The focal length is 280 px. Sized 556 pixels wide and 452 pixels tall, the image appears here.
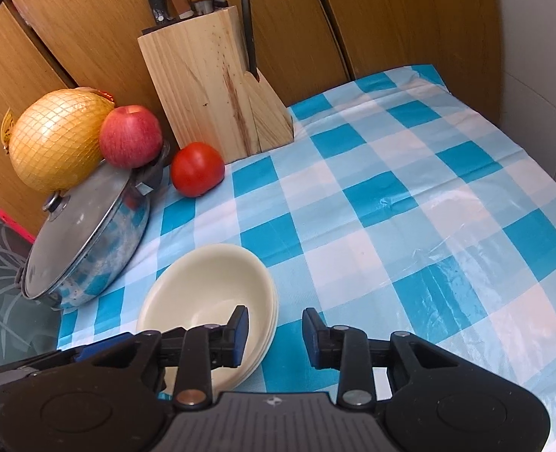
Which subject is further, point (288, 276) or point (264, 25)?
point (264, 25)

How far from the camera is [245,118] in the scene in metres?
0.335

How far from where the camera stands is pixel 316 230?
0.253m

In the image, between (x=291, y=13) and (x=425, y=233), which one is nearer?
(x=425, y=233)

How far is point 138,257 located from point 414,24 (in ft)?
1.794

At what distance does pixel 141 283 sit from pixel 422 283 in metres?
0.294

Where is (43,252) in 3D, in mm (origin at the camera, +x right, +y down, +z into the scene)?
(-306, 28, 274)

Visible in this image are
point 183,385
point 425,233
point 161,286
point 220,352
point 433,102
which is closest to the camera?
point 183,385

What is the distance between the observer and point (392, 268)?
0.203 m

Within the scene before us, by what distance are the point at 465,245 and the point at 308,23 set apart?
357 mm

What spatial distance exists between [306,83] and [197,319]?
0.378 metres

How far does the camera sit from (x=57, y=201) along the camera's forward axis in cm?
30.3

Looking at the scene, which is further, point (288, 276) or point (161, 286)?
point (288, 276)

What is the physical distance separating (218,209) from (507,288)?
0.302m

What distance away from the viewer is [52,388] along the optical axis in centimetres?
4.3

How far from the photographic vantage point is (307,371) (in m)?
0.178

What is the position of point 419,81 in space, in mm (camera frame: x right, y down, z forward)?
(221, -230, 362)

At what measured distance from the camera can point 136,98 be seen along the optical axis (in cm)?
35.7

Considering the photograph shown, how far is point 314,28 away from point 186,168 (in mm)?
275

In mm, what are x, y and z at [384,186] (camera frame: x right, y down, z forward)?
(102, -39, 257)

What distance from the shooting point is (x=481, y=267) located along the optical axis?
6.78 inches

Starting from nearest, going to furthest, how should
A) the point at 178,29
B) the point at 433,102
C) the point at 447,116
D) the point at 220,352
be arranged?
the point at 220,352
the point at 178,29
the point at 447,116
the point at 433,102

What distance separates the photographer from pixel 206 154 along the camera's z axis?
0.331m
